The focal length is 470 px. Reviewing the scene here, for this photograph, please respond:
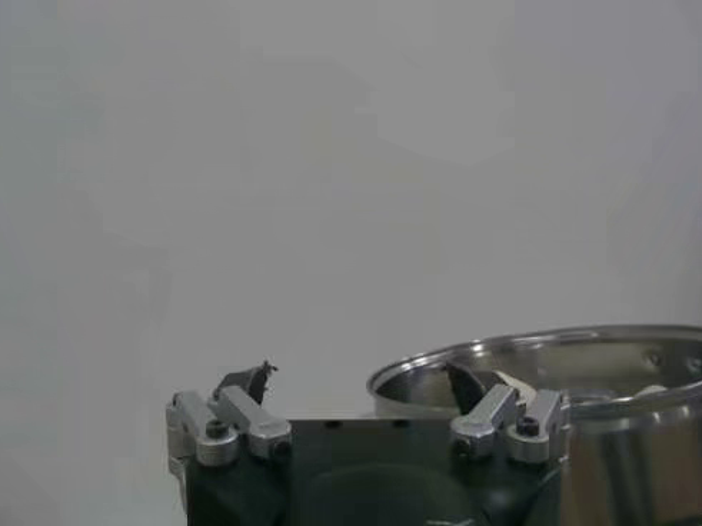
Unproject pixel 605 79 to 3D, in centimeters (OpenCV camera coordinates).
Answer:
(41.1, -29.6, 77.1)

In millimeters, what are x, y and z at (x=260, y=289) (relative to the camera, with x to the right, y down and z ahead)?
(-135, 40, 698)

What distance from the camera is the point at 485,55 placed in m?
0.743

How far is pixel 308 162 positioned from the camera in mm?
705

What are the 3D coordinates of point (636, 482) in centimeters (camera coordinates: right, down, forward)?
(15.5, 11.9, 25.8)

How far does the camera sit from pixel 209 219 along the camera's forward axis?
0.685 meters

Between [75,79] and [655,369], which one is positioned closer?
[655,369]

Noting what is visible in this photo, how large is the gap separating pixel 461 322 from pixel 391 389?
0.329m

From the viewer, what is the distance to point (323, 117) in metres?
0.707

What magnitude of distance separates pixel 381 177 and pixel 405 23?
24.1cm

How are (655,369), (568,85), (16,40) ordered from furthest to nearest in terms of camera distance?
1. (568,85)
2. (16,40)
3. (655,369)

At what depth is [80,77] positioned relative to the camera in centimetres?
65.5

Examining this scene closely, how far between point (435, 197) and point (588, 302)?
0.301 meters

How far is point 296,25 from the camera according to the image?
700 millimetres

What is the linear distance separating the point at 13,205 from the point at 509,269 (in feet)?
2.432

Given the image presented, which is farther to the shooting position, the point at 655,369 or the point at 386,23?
the point at 386,23

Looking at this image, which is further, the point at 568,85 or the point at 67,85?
the point at 568,85

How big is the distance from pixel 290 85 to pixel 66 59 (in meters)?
0.321

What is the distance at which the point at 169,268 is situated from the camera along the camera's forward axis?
678 mm

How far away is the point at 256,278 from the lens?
27.43 inches

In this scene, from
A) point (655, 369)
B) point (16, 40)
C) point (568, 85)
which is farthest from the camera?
point (568, 85)

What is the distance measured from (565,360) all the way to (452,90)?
44.7 centimetres

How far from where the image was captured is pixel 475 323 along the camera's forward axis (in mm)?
741
